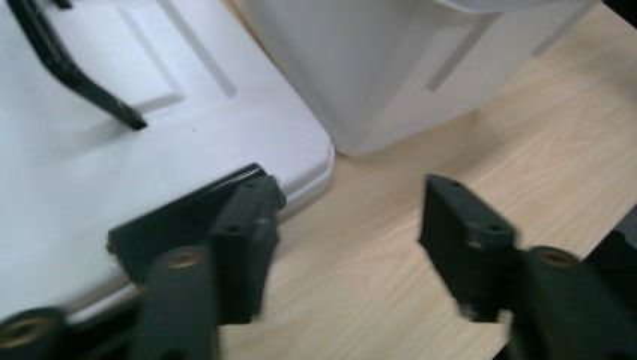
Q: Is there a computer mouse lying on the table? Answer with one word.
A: No
Q: Which is farther from the spot the photo was taken from, the white bin at pixel <376, 68> or the point at <582, 71>?
A: the point at <582, 71>
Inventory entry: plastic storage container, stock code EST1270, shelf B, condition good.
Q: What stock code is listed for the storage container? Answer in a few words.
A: EST1270
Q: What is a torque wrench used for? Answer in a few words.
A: Tightening bolts to a set torque
Q: Is the point at <493, 272> nearer to the point the photo was taken from than the point at <307, 170>?
A: yes
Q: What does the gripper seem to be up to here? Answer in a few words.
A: Handling a plastic bin and lid
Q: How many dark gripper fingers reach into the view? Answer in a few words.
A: Two fingers
Q: What's the depth to the lid at pixel <113, 150>? No need to be exact.
A: 15 cm
Q: Estimate the distance from the camera to the point at <473, 42>. No need to be exact.
A: 15 cm
